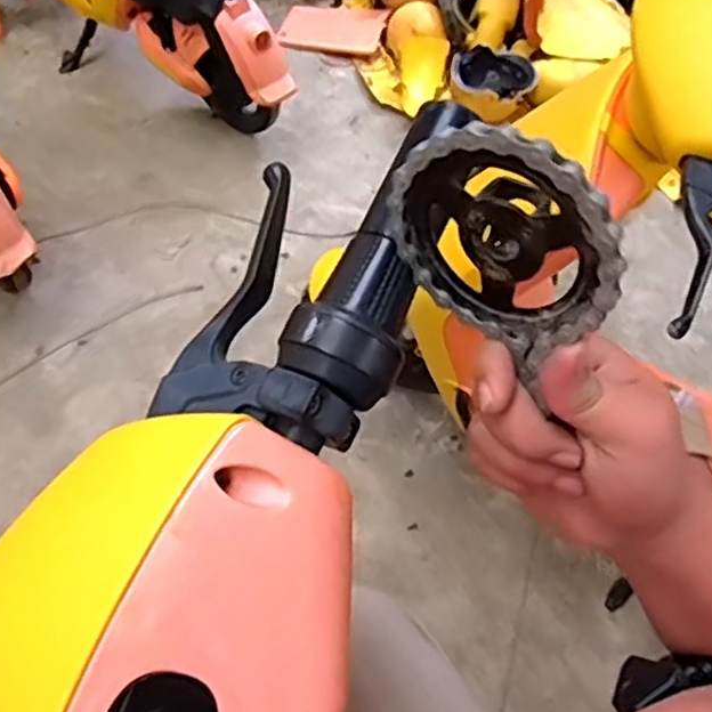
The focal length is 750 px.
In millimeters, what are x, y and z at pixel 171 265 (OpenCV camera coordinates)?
(-416, -205, 1685)

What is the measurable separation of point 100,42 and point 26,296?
958 mm

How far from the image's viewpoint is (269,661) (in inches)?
10.78

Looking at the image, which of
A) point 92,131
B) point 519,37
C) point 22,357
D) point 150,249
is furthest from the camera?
point 519,37

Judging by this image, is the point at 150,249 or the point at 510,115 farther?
the point at 510,115

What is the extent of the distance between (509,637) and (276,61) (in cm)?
133.6

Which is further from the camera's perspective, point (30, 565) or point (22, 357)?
point (22, 357)

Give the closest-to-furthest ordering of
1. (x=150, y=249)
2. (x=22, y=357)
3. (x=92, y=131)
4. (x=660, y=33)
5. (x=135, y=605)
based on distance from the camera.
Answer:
(x=135, y=605) → (x=660, y=33) → (x=22, y=357) → (x=150, y=249) → (x=92, y=131)

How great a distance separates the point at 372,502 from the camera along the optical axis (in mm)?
1422

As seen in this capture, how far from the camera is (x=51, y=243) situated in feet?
5.62

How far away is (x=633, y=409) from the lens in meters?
0.30

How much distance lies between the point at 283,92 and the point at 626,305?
3.120 ft

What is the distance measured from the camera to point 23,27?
87.99 inches

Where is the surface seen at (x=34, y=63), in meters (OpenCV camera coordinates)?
(-0.925, -0.843, 2.148)

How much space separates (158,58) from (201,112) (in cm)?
25.4

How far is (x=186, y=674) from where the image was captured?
0.26 metres

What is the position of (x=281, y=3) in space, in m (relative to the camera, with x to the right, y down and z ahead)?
(-0.245, -1.154, 2.442)

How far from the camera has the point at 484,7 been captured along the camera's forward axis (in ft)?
7.09

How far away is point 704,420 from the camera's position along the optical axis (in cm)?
120.7

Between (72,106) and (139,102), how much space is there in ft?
0.59

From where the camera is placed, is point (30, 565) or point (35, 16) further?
point (35, 16)

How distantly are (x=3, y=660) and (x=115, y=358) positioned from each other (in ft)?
4.25

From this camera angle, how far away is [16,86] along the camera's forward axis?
2099 millimetres
